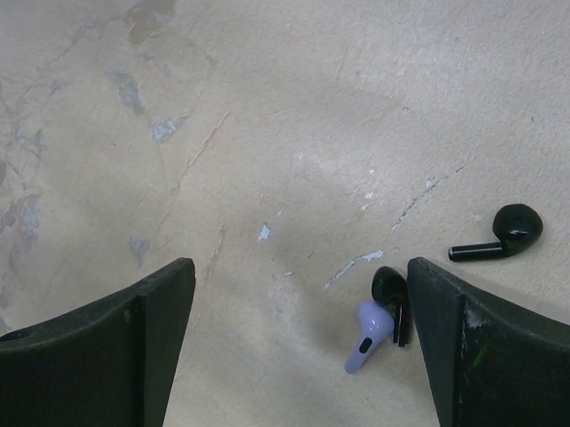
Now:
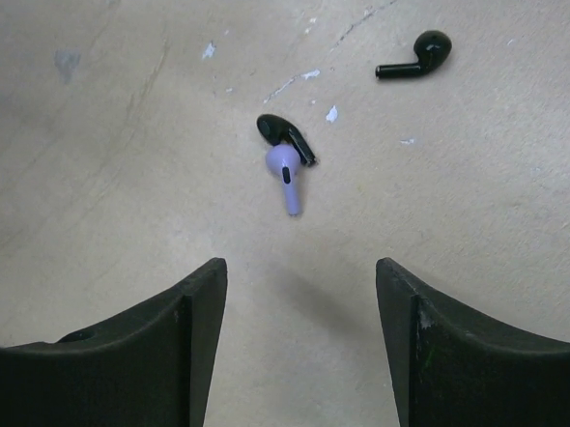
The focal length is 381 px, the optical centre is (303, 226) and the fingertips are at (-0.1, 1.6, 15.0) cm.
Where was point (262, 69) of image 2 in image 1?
[320, 250]
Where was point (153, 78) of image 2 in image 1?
[213, 261]
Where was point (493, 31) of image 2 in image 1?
out of view
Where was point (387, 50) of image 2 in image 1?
[460, 226]
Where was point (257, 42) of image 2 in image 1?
[312, 222]
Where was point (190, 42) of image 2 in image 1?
[246, 225]
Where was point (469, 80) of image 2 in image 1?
out of view
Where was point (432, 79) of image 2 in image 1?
[522, 258]
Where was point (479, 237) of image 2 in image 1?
out of view
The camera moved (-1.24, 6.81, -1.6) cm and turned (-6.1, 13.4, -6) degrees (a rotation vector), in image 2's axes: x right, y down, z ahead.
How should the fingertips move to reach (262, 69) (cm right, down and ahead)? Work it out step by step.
Match in image 1: (320, 250)
Lens distortion: small
Corrected for the turn = (320, 250) rotated by (6.1, -13.4, 6) degrees = (230, 206)
Shift in y = 206 - 69 = 137 px
Pixels from centre = 206 - 226 = -20 px
Depth = (focal length · move down - pixels from centre · move ahead) / shift = (381 · 6.81 - (-20) · (-1.6)) / 137 = (2594.61 - 32) / 137 = 2562.61 / 137 = 18.7 cm
Right of the camera = (x - centre x) · depth / focal length = (262 - 303) · 18.7 / 381 = -2.0 cm
Down from the camera = (y - centre y) · depth / focal length = (69 - 226) · 18.7 / 381 = -7.7 cm
From the fingertips = (right, down, depth) - fingertips = (-2.0, -7.7, 18.7) - (-0.1, 1.6, 15.0) = (-1.9, -9.3, 3.7) cm
Would the fingertips close on that exact spot? no
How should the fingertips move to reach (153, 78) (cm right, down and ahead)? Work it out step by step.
Match in image 1: (213, 261)
Lens distortion: small
Corrected for the turn = (213, 261) rotated by (6.1, -13.4, 6) degrees = (111, 206)
Shift in y = 206 - 78 = 128 px
Pixels from centre = 206 - 226 = -20 px
Depth = (focal length · move down - pixels from centre · move ahead) / shift = (381 · 6.81 - (-20) · (-1.6)) / 128 = (2594.61 - 32) / 128 = 2562.61 / 128 = 20.0 cm
Right of the camera = (x - centre x) · depth / focal length = (153 - 303) · 20.0 / 381 = -7.9 cm
Down from the camera = (y - centre y) · depth / focal length = (78 - 226) · 20.0 / 381 = -7.8 cm
From the fingertips = (right, down, depth) - fingertips = (-7.9, -7.8, 20.0) - (-0.1, 1.6, 15.0) = (-7.8, -9.4, 5.0) cm
Would the fingertips close on that exact spot? no
